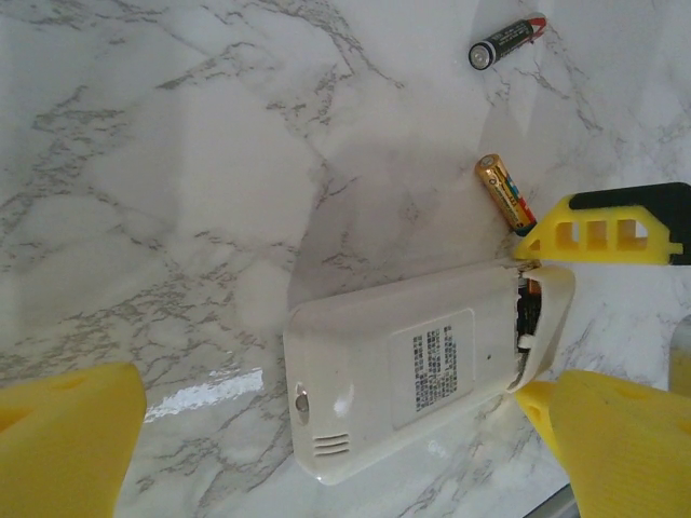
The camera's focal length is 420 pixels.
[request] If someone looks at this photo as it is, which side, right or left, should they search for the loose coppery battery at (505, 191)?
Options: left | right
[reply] right
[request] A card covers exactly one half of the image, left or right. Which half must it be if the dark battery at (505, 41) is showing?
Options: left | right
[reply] left
